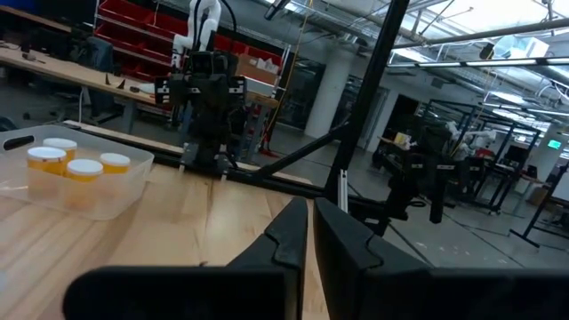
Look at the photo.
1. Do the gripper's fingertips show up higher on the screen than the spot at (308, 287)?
Yes
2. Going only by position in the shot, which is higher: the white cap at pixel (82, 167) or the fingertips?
The white cap at pixel (82, 167)
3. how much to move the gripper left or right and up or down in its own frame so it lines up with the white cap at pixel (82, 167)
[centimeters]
Left 31.5 centimeters; down 9.6 centimeters
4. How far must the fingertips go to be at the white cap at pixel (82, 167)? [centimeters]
Around 44.5 centimeters
